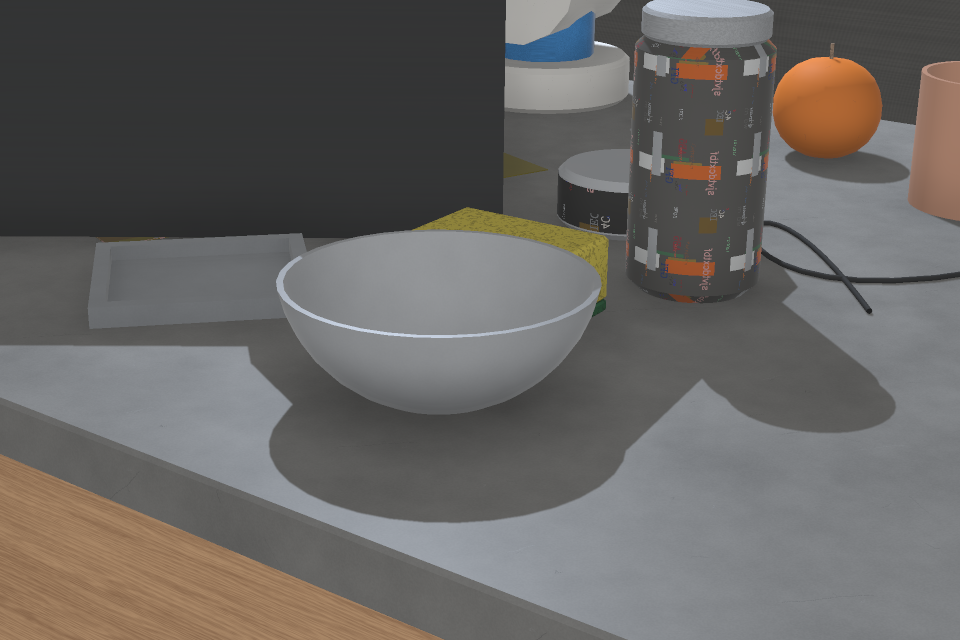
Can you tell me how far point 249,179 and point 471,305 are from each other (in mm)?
207

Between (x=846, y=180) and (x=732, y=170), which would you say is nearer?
(x=732, y=170)

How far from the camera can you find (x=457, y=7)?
0.867m

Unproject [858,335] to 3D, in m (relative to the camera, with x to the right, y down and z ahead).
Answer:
(0.187, 0.008, 0.778)

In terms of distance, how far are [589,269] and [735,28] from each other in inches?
6.00

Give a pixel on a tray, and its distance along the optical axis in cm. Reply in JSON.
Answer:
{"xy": [189, 280], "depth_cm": 83.6}

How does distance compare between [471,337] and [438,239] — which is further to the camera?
[438,239]

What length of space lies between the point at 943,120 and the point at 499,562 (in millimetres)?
515

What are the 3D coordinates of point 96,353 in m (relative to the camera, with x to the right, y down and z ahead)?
(-0.182, 0.016, 0.747)

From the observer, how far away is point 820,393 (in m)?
0.710

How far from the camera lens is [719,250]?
803mm

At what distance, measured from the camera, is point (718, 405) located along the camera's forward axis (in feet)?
2.285

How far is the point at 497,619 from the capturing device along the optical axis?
0.549 metres

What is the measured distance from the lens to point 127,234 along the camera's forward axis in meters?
0.912

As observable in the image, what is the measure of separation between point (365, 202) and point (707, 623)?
0.439 metres

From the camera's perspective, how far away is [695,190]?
0.792 m

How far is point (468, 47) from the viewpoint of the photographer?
87.5cm

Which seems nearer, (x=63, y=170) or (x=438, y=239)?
(x=438, y=239)
